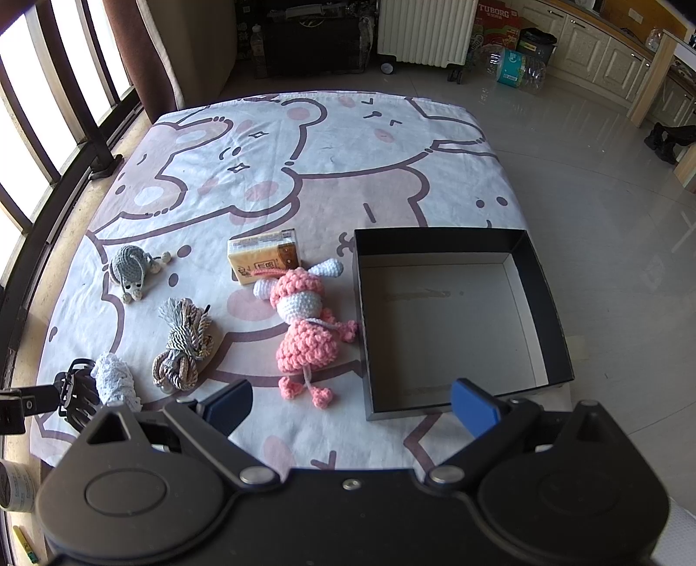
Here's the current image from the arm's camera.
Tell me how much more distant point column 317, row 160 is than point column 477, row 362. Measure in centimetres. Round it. 14
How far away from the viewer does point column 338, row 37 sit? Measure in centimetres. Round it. 85
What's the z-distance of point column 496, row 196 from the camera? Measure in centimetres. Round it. 45
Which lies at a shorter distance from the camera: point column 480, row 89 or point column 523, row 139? point column 523, row 139
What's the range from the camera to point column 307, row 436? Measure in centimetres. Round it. 29
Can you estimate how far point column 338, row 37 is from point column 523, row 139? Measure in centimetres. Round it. 73
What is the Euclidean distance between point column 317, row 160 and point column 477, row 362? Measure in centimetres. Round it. 37
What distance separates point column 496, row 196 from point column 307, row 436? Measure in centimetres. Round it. 43
